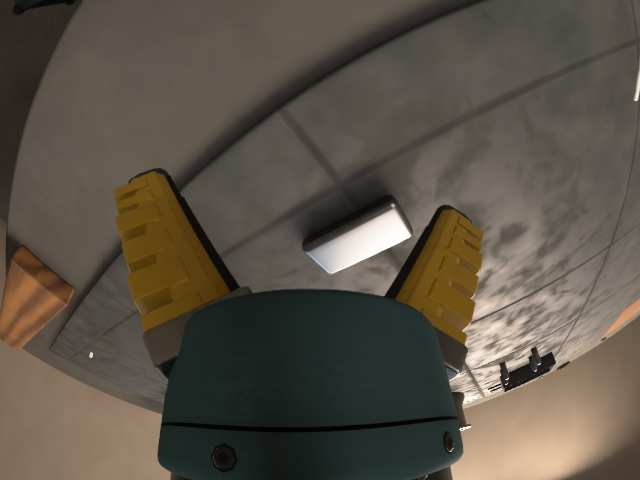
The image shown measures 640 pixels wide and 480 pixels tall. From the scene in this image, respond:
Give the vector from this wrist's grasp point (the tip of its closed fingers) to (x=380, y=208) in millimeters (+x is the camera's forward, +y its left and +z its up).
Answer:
(62, -46, 9)

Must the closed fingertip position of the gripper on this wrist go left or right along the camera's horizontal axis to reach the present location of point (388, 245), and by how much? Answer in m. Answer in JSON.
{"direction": "right", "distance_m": 0.057}

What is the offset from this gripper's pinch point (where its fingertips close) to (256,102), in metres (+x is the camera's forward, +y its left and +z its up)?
(0.026, 0.030, 0.067)

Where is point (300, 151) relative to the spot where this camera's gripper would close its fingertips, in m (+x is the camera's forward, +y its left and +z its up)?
(0.044, 0.005, 0.041)

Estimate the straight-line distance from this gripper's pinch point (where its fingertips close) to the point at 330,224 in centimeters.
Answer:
8.7

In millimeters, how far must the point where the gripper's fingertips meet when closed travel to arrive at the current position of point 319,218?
82

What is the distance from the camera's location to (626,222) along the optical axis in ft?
0.712

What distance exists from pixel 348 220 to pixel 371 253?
0.114ft

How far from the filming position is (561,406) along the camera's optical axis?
1.297 m

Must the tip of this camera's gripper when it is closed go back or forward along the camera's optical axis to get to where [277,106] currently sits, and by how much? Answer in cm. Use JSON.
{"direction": "forward", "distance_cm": 2.9}

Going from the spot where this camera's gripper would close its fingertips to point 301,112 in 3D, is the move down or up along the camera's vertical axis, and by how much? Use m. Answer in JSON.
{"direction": "up", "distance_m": 0.059}

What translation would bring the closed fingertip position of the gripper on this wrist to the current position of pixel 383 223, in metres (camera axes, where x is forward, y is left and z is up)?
(0.069, -0.050, -0.001)

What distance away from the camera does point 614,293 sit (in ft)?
1.252

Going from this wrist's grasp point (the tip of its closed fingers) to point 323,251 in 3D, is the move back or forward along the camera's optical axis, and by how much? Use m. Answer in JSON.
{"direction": "forward", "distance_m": 0.086}

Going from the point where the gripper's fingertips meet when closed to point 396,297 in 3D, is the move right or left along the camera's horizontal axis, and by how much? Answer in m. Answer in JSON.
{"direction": "right", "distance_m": 0.028}

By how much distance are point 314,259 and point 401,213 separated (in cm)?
7.3

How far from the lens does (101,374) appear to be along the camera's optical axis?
0.548m

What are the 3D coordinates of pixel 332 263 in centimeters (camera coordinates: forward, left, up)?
(21.3, -1.0, -1.8)

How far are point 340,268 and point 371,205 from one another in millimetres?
59

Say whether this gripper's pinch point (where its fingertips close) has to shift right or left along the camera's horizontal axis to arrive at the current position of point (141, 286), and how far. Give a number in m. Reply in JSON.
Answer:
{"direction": "left", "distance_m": 0.037}
